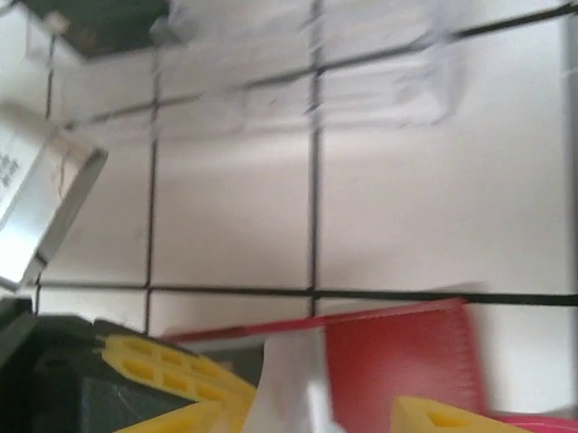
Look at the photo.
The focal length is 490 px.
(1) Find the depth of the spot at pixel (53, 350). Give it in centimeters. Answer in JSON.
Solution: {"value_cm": 14.0}
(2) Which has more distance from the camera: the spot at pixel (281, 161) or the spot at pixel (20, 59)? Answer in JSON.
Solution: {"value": "spot at pixel (20, 59)"}
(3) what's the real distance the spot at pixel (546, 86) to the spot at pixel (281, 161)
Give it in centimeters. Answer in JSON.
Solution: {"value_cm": 11.0}
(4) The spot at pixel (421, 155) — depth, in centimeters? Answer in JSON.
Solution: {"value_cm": 18.9}
